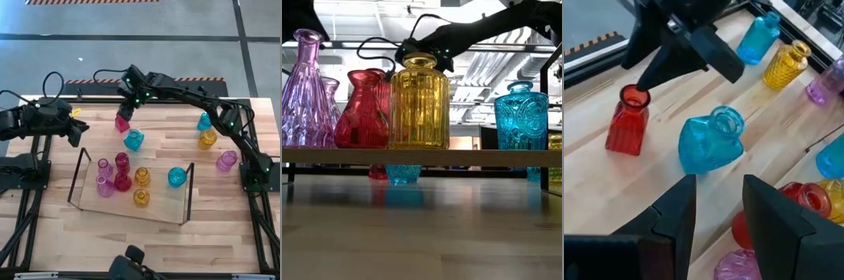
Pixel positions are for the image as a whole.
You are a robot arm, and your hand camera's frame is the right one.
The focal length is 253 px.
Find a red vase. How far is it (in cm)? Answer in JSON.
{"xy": [628, 120], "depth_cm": 31.9}
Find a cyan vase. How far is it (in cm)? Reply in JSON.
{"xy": [711, 140], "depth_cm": 31.8}
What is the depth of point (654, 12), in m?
0.27
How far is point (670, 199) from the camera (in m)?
0.08
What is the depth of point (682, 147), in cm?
36.7
